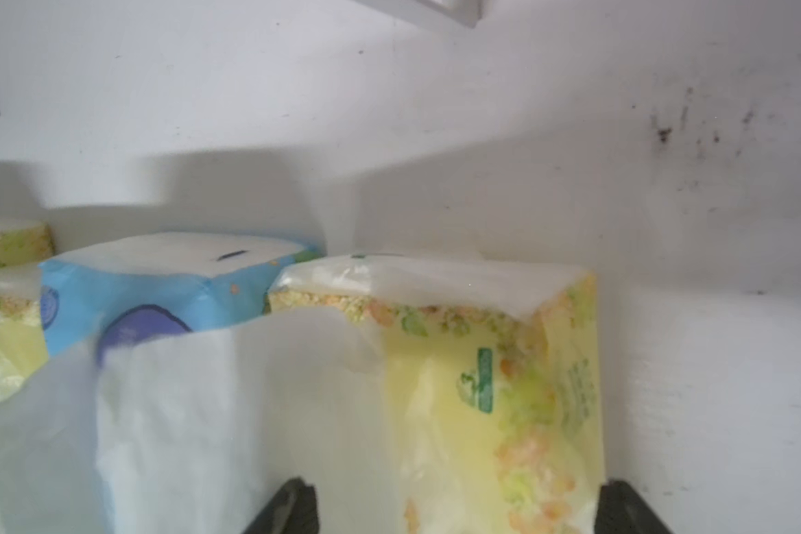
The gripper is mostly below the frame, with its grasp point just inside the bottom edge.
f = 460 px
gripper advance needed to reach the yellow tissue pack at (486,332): 1.2 inches
